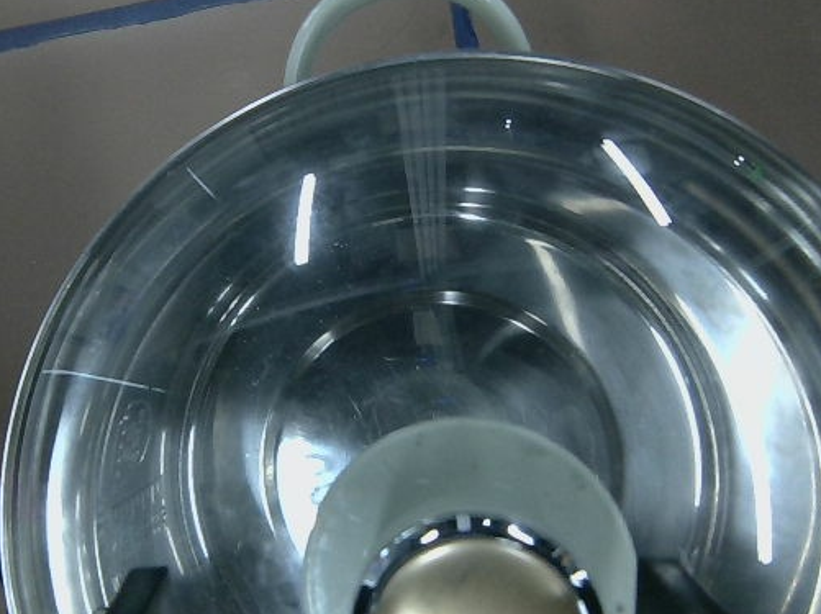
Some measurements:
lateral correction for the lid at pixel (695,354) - right
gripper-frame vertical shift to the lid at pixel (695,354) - up: 37 mm
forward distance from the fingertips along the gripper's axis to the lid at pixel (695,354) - 74 mm
